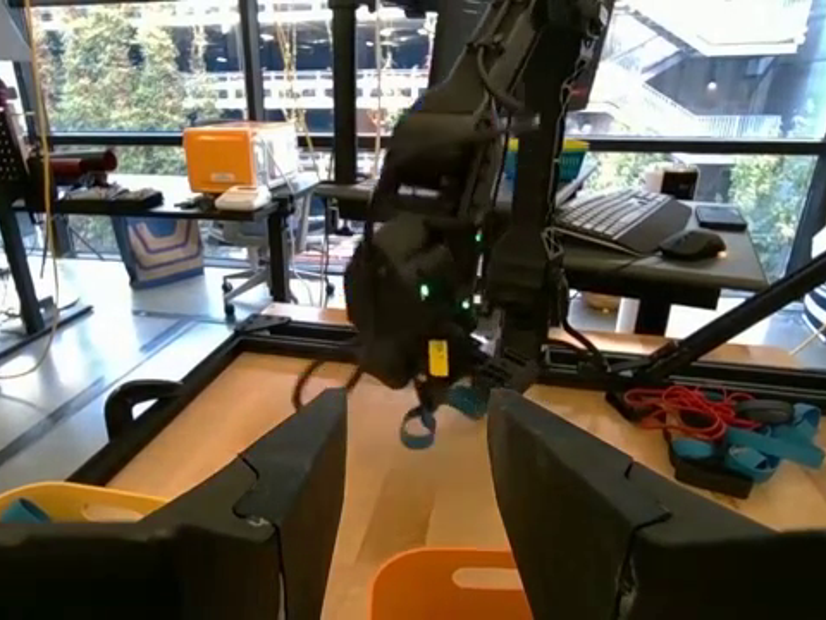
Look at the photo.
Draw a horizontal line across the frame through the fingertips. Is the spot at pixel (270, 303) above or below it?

The spot at pixel (270, 303) appears above the fingertips in the frame.

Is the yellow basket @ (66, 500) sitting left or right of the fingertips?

I'm going with left.

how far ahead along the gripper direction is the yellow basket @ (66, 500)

Estimated 20.8 cm.

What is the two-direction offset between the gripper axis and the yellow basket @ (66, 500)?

Move 21.5 cm left and 18.7 cm down.

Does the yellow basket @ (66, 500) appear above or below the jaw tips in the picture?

The yellow basket @ (66, 500) appears below the jaw tips in the picture.

